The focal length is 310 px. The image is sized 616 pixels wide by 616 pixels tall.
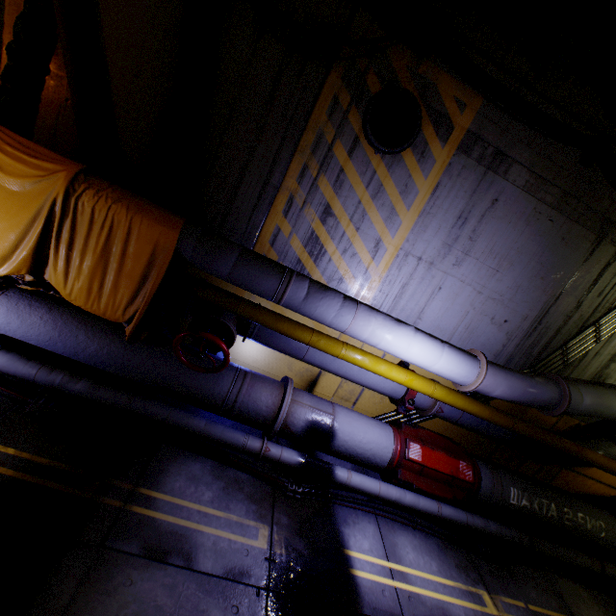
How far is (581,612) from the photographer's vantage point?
14.2 feet

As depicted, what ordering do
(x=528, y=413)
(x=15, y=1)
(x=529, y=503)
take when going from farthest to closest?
(x=528, y=413) → (x=529, y=503) → (x=15, y=1)

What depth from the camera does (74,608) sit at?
7.14ft

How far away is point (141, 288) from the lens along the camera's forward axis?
12.1 feet

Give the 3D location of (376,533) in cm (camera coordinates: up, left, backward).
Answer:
(-289, -88, -394)

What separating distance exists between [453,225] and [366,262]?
1471 mm

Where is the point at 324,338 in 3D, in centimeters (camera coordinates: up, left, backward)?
(-41, -23, -419)

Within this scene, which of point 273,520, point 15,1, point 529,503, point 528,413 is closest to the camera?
point 273,520

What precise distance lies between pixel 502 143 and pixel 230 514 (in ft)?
19.8

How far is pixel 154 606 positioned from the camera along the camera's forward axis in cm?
238

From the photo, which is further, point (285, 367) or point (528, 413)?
point (528, 413)

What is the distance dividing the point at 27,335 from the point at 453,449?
633 cm

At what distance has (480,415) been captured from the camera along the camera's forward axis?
15.3ft

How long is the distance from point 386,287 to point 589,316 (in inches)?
147

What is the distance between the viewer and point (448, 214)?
15.7ft

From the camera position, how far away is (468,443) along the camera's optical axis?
244 inches

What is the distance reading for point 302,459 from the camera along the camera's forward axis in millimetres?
4082

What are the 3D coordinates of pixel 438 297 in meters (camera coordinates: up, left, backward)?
(0.17, -2.20, -5.21)

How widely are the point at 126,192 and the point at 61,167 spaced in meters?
0.64

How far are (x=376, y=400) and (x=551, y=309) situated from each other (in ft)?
11.3

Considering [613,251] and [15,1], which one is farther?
[613,251]

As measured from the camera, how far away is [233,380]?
423 cm

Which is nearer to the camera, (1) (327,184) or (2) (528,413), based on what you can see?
(1) (327,184)
